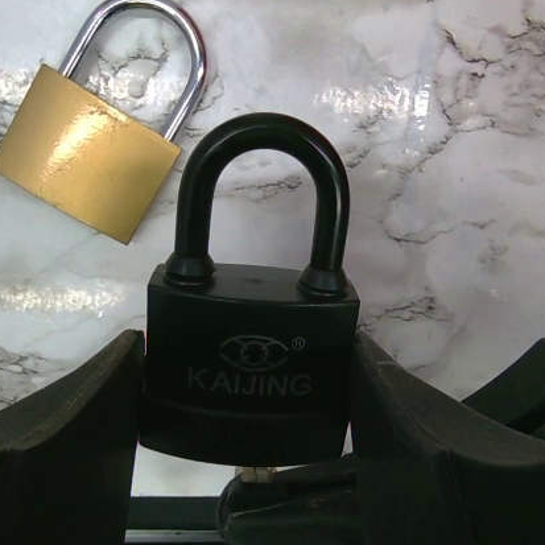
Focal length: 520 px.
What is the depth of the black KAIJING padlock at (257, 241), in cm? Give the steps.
Physical size ≈ 8.7 cm
Edge pixels: (240, 465), (267, 113)
Apparent size = √((267 - 240)² + (465 - 113)²) = 353 px
Distance from the camera = focal length × physical size / apparent size = 520 × 8.7 / 353 = 12.8 cm
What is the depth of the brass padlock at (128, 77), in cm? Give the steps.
Physical size ≈ 9.9 cm
Edge pixels: (57, 206), (171, 1)
Apparent size = √((171 - 57)² + (206 - 1)²) = 235 px
Distance from the camera = focal length × physical size / apparent size = 520 × 9.9 / 235 = 21.9 cm
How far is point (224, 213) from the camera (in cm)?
24.7
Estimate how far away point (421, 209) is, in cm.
25.6
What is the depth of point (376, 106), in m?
0.242
